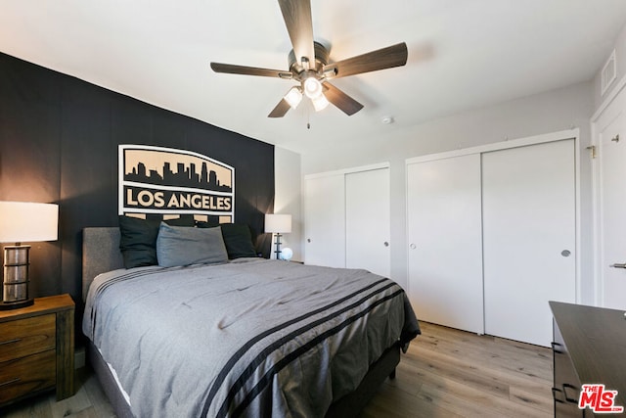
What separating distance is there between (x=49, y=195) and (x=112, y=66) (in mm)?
1143

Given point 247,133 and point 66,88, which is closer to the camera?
point 66,88

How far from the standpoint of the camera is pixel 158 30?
63.2 inches

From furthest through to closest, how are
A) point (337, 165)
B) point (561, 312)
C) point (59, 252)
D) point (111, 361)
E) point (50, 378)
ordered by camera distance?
point (337, 165)
point (59, 252)
point (50, 378)
point (111, 361)
point (561, 312)

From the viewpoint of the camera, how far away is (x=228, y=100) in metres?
2.50

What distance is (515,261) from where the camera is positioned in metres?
2.53

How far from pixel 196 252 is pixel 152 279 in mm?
595

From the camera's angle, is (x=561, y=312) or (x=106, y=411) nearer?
(x=561, y=312)

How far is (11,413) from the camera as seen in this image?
5.09ft

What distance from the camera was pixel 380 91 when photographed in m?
2.35

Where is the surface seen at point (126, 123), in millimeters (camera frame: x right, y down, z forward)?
(-1806, -825, 2406)

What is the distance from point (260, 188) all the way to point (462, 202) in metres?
2.65

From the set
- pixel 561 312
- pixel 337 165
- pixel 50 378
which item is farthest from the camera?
pixel 337 165

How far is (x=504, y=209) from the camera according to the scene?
260cm

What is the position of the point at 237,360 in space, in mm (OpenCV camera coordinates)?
(-251, 501, 821)

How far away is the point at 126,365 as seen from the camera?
45.9 inches

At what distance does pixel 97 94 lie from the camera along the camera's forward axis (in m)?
2.24

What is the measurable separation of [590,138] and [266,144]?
3582mm

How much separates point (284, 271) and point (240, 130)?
7.08ft

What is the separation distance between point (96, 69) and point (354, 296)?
8.68 feet

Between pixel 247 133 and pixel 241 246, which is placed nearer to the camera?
pixel 241 246

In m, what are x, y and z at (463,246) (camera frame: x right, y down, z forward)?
(1.70, 0.42, 2.81)

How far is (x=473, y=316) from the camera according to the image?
107 inches
